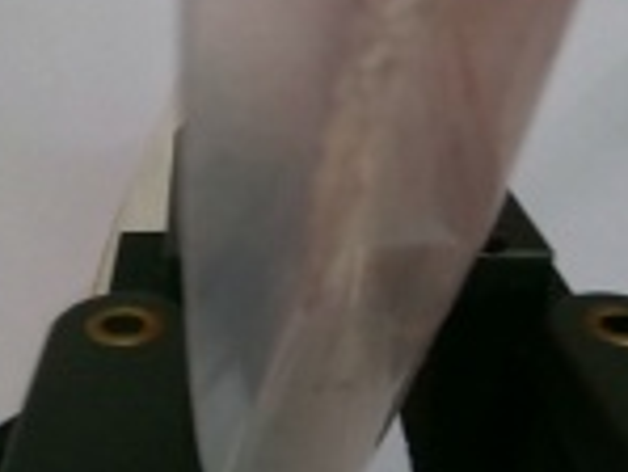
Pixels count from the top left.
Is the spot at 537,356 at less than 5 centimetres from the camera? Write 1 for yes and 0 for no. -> 0
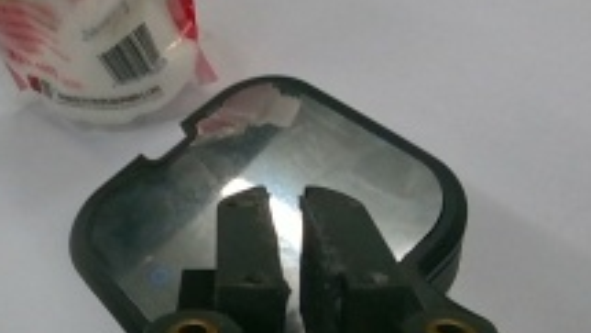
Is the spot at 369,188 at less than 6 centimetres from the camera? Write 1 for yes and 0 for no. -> 0
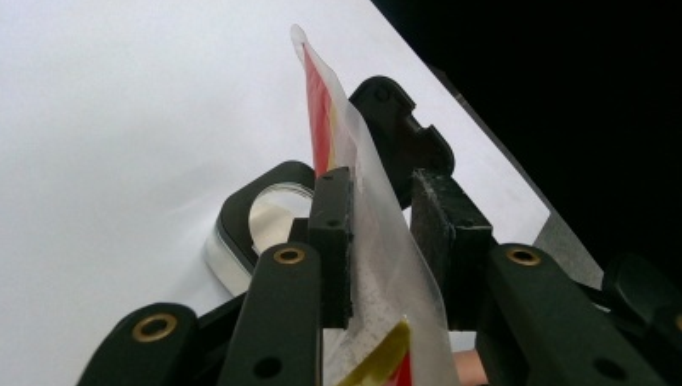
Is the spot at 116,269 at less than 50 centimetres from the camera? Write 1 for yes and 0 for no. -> 1
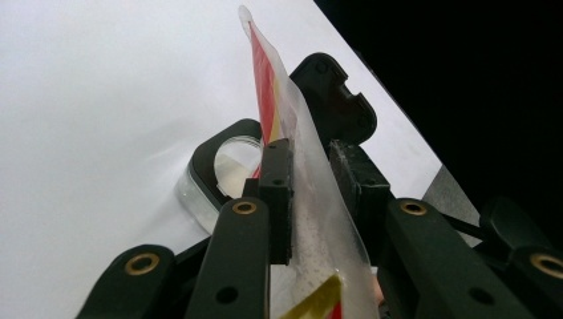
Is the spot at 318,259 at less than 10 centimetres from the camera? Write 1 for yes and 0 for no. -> 1
